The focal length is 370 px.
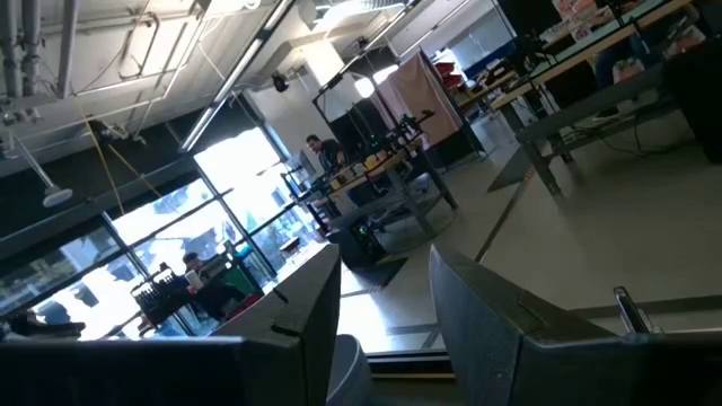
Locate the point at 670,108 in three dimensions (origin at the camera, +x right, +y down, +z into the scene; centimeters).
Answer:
(201.4, -61.2, 234.5)

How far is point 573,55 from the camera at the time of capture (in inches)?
84.84

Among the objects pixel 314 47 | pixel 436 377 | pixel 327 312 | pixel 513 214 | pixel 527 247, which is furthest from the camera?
pixel 314 47

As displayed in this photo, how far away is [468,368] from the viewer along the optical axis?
79 mm

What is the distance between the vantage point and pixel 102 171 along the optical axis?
4.337 meters

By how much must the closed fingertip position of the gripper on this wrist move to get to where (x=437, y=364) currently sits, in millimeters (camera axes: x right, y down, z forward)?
(73, 156, 286)

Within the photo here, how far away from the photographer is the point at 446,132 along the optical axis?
4.826m

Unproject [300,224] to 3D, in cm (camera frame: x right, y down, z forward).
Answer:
(-76.4, 28.0, 476.8)

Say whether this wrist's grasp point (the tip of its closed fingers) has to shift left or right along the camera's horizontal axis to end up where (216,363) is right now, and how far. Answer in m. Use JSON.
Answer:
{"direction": "left", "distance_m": 0.024}

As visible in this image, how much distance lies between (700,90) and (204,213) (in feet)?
15.191

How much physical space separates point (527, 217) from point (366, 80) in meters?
3.102

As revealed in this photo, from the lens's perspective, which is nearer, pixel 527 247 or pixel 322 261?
pixel 322 261

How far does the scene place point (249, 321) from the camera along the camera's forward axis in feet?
0.203

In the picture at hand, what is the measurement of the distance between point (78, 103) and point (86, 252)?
161.2 centimetres

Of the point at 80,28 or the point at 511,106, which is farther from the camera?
the point at 80,28

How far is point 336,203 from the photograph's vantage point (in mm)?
4116

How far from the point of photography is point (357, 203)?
395.5 cm

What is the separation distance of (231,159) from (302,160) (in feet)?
3.087

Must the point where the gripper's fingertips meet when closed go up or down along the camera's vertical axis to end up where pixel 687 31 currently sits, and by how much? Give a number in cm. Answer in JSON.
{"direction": "up", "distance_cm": 93.0}

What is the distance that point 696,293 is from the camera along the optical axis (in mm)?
1343

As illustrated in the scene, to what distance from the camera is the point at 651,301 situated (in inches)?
56.25

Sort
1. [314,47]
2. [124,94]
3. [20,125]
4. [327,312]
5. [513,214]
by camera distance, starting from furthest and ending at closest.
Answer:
1. [314,47]
2. [124,94]
3. [20,125]
4. [513,214]
5. [327,312]

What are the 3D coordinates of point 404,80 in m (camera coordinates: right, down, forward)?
(0.595, -1.628, 4.859)

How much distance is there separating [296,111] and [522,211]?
3.338 metres

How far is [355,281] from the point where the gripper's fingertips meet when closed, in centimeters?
358.2

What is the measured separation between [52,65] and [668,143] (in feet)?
15.808

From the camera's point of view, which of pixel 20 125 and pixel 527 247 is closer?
pixel 527 247
